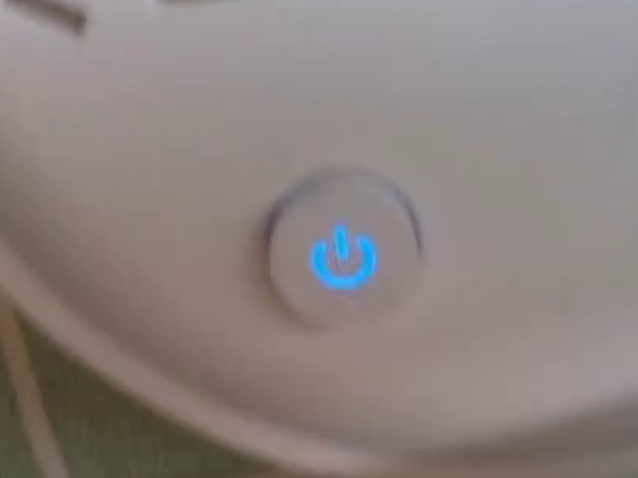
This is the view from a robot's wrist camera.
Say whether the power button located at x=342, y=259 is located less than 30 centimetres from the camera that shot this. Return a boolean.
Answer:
true
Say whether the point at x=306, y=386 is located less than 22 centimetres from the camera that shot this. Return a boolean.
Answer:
true
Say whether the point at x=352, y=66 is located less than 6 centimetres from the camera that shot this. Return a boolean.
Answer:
false
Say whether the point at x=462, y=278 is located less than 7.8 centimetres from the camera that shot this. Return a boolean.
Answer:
false
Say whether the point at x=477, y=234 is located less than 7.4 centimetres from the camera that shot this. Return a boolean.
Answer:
false
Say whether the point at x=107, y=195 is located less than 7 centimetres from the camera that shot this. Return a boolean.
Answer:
false
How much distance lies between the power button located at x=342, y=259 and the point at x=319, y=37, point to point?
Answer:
2.2 centimetres
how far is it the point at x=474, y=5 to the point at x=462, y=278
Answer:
2.8 centimetres
